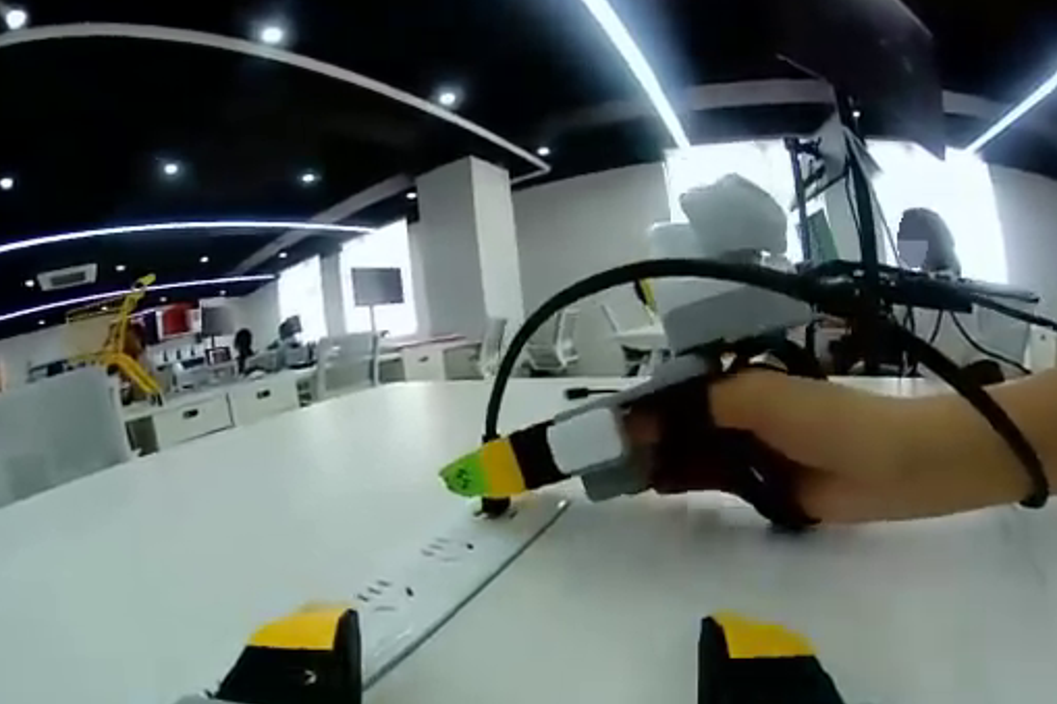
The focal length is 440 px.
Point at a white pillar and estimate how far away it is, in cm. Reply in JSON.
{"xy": [462, 237], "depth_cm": 383.3}
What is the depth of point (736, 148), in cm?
341.6
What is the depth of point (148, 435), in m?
1.448
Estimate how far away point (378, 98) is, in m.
2.585
